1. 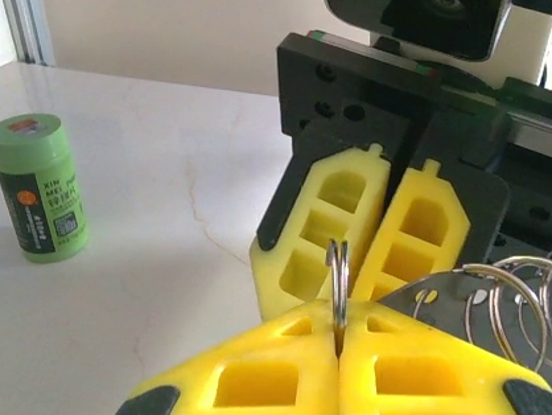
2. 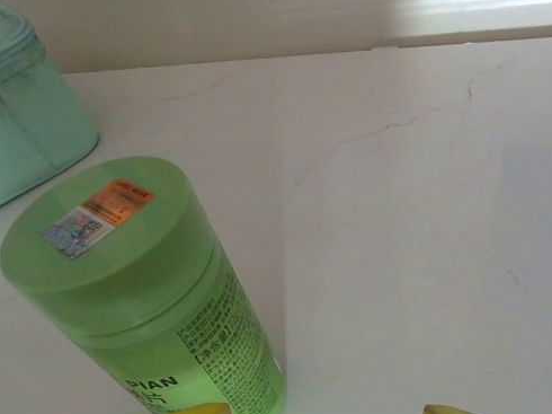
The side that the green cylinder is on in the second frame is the left.
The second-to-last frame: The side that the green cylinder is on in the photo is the left.
